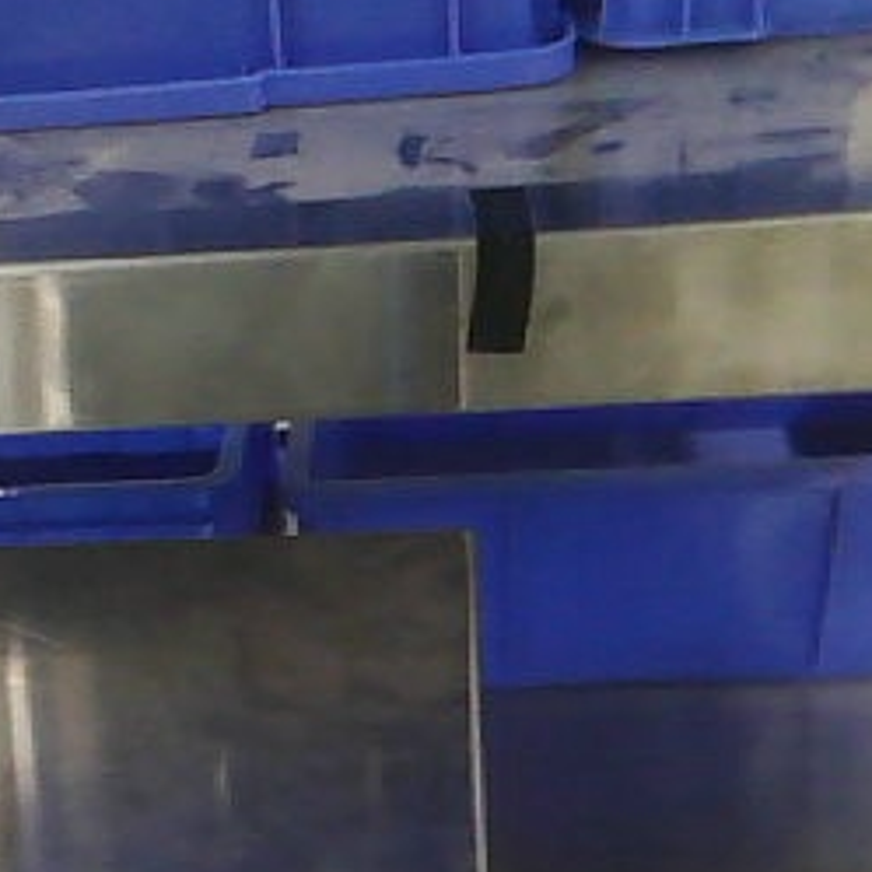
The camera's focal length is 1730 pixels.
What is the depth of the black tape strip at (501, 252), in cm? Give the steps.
Actual size: about 5.1 cm
Opposite edges: (499, 352), (503, 188)
Size in the image = sqrt((503 - 499)^2 + (352 - 188)^2) = 164 px
Depth = focal length * actual size / size in the image = 1730 * 5.1 / 164 = 53.8 cm
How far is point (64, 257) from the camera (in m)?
0.53
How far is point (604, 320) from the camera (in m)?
0.52
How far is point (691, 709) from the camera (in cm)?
110.0
